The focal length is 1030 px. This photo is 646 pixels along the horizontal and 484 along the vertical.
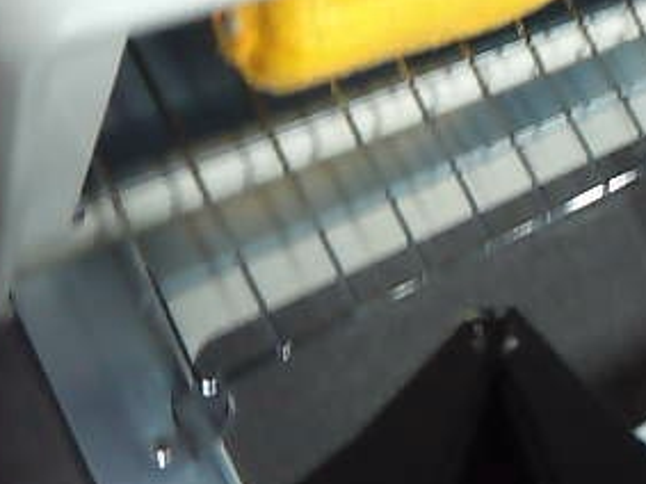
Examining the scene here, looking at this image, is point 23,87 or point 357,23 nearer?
point 23,87

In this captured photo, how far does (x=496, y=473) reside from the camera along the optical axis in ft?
0.377

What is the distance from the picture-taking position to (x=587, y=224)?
40.4 centimetres

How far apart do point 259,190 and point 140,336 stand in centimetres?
5.7

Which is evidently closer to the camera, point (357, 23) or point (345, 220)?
point (357, 23)

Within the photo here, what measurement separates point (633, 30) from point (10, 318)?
237mm

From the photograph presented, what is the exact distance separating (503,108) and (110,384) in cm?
16.5

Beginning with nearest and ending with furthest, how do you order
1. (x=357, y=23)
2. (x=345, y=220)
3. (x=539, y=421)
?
1. (x=539, y=421)
2. (x=357, y=23)
3. (x=345, y=220)

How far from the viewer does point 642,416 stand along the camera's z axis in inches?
15.15

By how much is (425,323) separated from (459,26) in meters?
0.123

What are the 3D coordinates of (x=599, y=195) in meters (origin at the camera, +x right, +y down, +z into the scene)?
(0.107, -0.017, 0.395)

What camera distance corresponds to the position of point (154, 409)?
304 mm

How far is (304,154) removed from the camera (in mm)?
323

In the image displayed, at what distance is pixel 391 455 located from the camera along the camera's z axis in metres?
0.095

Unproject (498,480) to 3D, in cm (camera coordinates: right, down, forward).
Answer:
(1.9, 2.6, 11.6)

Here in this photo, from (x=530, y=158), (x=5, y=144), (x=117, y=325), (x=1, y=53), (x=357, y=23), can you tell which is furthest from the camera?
(x=530, y=158)

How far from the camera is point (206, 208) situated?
321mm

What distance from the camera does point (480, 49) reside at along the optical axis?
1.133 ft

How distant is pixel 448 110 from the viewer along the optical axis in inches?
13.84

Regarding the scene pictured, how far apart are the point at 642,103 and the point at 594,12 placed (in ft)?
0.195

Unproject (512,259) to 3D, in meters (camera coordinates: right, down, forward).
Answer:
(0.071, 0.007, 0.390)

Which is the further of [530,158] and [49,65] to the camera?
[530,158]

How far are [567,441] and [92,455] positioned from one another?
0.218 meters
